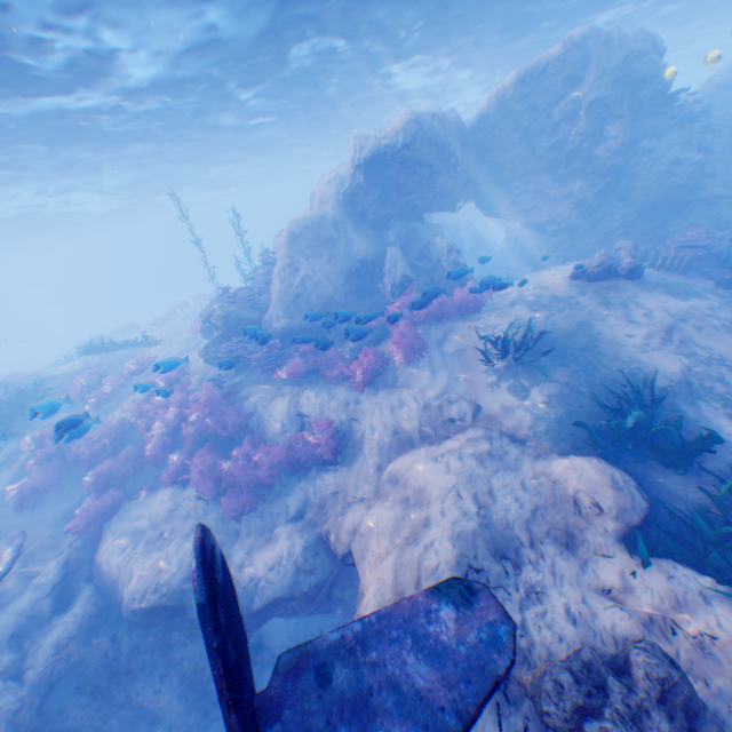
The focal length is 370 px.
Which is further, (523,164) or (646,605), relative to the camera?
(523,164)

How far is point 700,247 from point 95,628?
20765 mm

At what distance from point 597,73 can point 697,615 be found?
17.7 meters

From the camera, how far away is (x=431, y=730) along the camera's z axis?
10.0 ft

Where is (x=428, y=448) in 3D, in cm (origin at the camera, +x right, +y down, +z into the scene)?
(144, 192, 848)

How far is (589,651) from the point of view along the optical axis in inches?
153

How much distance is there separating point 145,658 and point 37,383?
1240 centimetres

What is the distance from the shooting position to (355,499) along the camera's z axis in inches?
359

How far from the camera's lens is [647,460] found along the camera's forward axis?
6863 millimetres

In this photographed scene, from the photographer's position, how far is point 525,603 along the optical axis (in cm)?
518

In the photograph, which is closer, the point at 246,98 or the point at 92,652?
the point at 92,652

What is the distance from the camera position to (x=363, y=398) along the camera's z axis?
10867mm

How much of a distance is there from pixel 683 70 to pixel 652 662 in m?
81.5

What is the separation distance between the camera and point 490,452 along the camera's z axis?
25.2 ft

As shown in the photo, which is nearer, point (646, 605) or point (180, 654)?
point (646, 605)

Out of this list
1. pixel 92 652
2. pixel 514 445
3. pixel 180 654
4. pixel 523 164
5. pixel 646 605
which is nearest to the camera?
pixel 646 605

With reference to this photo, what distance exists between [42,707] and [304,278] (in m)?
13.2

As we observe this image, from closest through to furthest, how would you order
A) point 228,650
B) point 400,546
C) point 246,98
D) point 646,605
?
point 228,650
point 646,605
point 400,546
point 246,98

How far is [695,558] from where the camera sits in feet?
17.9

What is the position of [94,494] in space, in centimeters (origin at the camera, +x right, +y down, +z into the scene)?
(-851, 403, 1146)

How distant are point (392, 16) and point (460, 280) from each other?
11.3 metres

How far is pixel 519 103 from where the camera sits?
15.2 meters

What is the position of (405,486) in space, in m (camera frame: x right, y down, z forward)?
(0.84, 2.56, 7.78)
